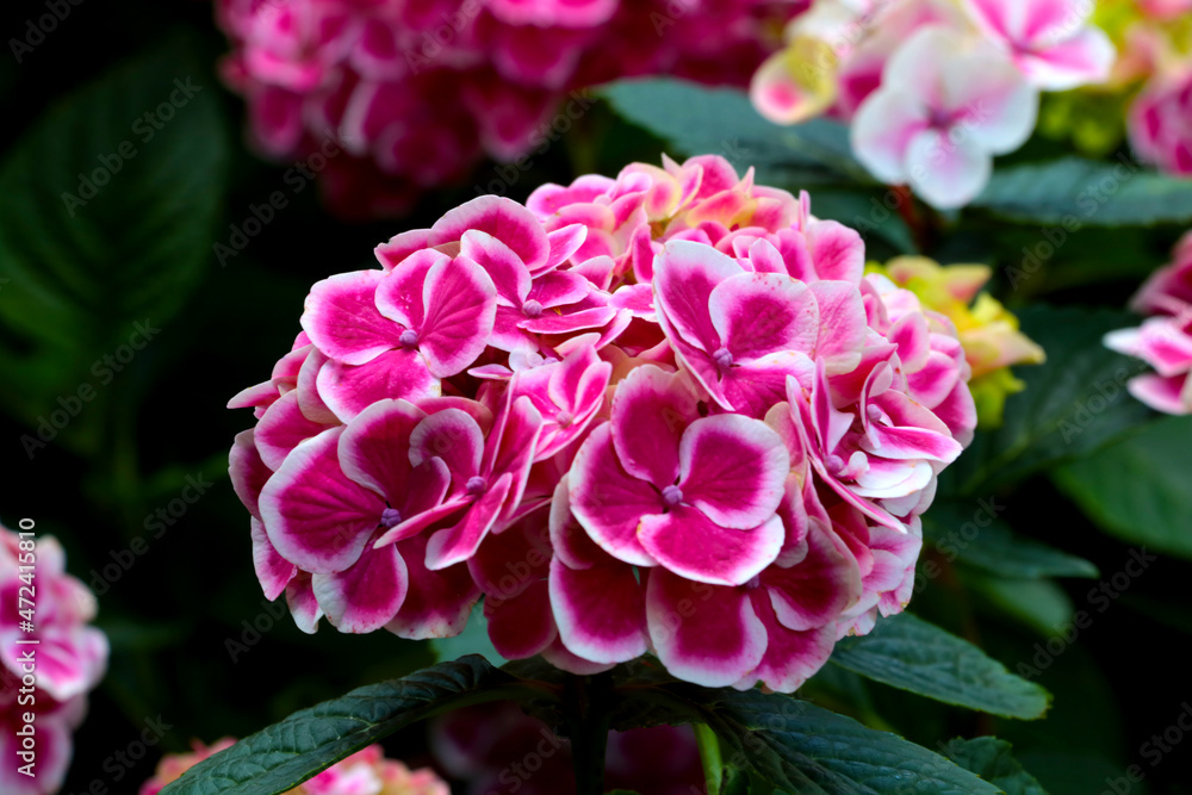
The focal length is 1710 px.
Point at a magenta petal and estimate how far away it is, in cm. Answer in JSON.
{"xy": [610, 500], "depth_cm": 33.5}
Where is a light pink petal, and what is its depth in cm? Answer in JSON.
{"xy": [318, 508], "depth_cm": 34.6}
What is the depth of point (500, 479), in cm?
33.3
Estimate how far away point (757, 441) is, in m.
0.335
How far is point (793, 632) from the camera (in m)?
0.345
